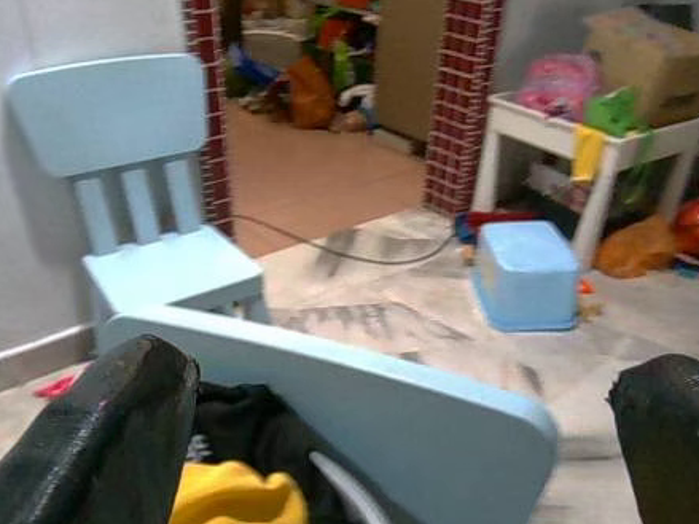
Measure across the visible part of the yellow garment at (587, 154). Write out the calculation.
Actual span ≈ 13.5 cm
Opposite edges: (585, 181), (590, 127)
Span in the image = √((590 − 585)² + (181 − 127)²) = 54 px
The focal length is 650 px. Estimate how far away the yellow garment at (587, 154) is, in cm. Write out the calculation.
Distance from the camera = focal length × actual span ÷ span in the image = 650 × 13.5 ÷ 54 = 162.5 cm
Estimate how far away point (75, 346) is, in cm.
142.8
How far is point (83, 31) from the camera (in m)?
1.18
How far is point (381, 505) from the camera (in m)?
0.51
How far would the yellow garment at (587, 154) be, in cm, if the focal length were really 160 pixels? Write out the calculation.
Distance from the camera = focal length × actual span ÷ span in the image = 160 × 13.5 ÷ 54 = 40.0 cm
